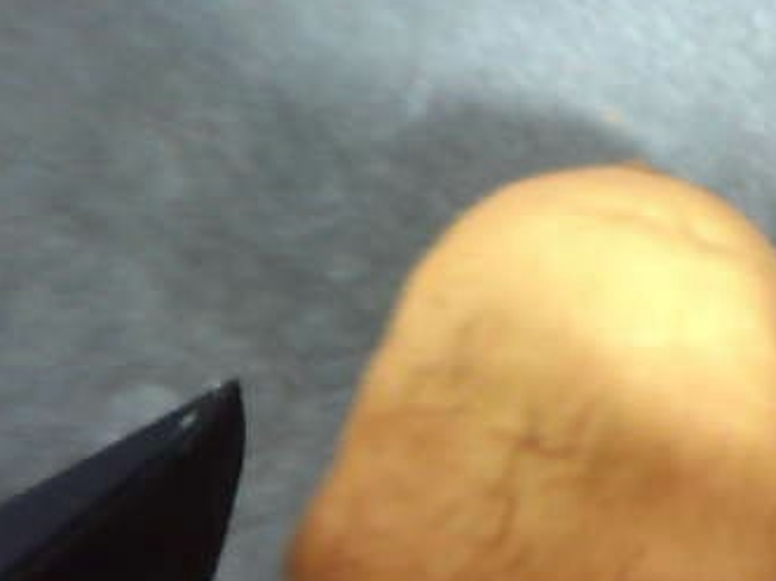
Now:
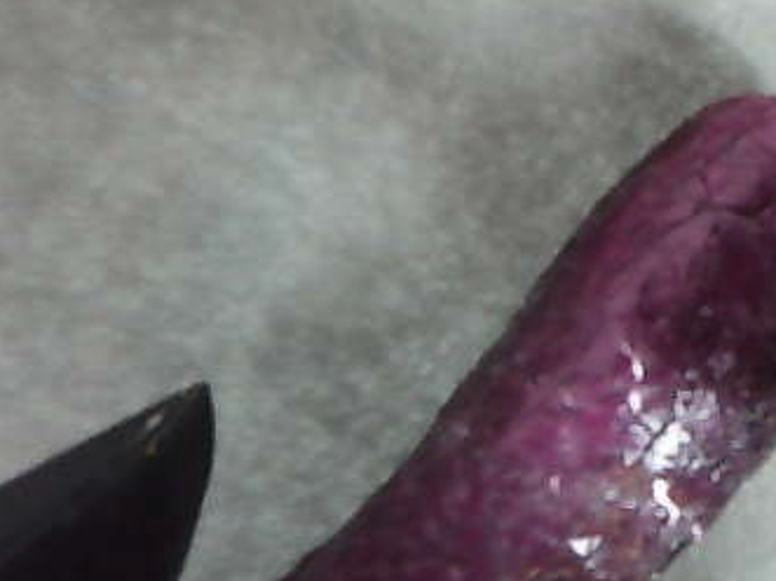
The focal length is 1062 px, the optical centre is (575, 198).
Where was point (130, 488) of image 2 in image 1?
on the gripper
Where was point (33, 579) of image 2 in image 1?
on the gripper
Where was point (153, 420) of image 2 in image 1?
on the gripper
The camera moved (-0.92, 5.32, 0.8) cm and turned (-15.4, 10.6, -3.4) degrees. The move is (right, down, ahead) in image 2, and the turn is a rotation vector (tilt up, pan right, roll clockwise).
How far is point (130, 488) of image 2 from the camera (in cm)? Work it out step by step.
Match in image 1: it moves with the camera, so can't triangulate
Estimated depth ≈ 10.9 cm
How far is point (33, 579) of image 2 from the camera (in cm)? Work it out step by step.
Match in image 1: it moves with the camera, so can't triangulate
Estimated depth ≈ 9.4 cm
